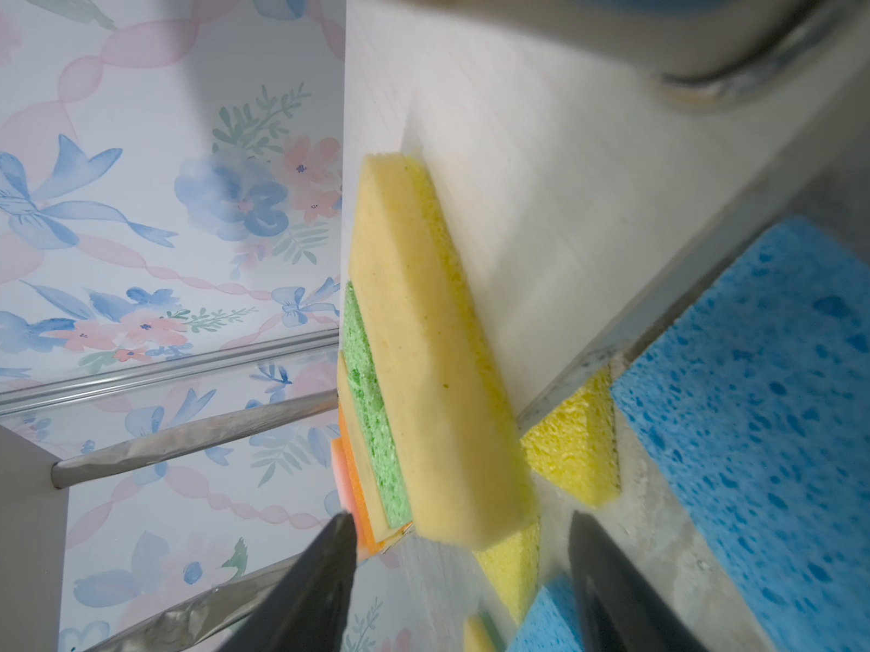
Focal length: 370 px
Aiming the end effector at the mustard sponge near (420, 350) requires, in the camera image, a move up.
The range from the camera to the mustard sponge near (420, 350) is 113 mm.
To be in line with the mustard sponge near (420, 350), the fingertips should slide 16 mm left.
